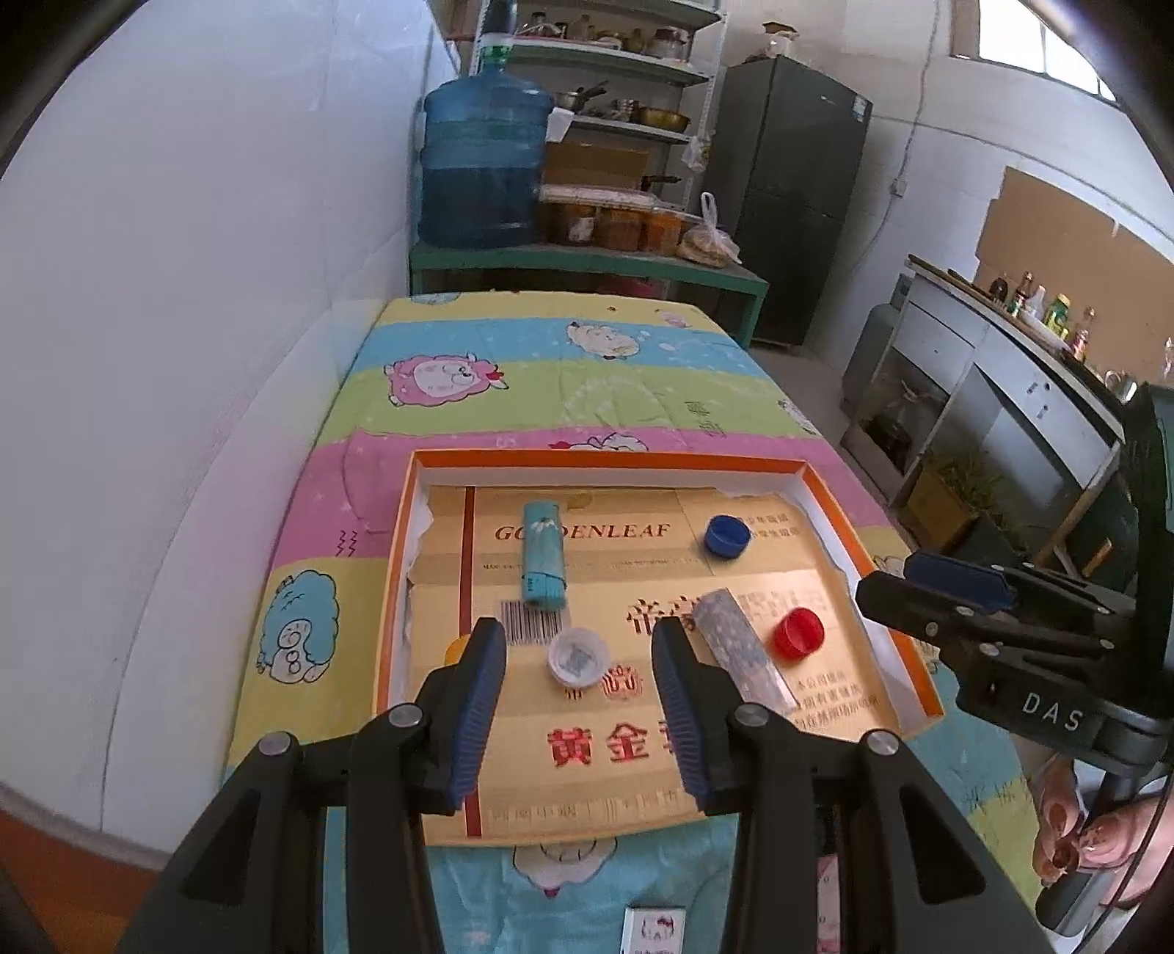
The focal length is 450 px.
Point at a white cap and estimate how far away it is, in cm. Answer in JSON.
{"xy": [577, 657], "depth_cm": 21.4}
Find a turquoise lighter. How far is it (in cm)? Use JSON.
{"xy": [544, 571], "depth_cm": 24.1}
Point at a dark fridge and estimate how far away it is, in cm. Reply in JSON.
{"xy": [784, 170], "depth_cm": 136.6}
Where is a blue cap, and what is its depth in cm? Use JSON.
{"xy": [727, 534], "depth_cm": 28.8}
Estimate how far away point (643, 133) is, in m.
1.43
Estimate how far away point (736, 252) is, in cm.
92.3
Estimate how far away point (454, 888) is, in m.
0.14
